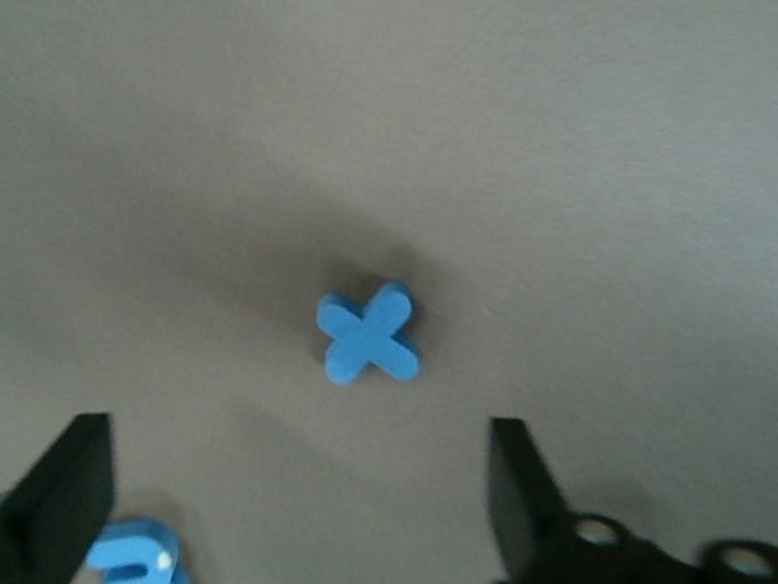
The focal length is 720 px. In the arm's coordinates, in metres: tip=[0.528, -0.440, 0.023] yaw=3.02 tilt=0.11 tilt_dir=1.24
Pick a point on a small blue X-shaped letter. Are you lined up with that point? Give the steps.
Small blue X-shaped letter: at (369, 334)
Going straight down, the gripper lands at: (309, 403)
Error right in the image ≈ 0.016 m
Error up in the image ≈ 0.022 m
Image right, in the arm's axes = (cos(yaw), sin(yaw)) = (cos(3.02), sin(3.02)) = (-0.993, 0.121)
Image up, in the arm's axes = (-sin(yaw), cos(yaw)) = (-0.121, -0.993)
Move = error right × image right + error up × image up = 0.016 × (-0.993, 0.121) + 0.022 × (-0.121, -0.993) = (-0.019, -0.020) m
Goal = tip + move = (0.528, -0.440) + (-0.019, -0.020) = (0.509, -0.460) m
Distance to move = √((-0.019)² + (-0.020)²) = 0.028 m
Lined up (within 0.02 m)? 0.028 ≥ 0.02, so no
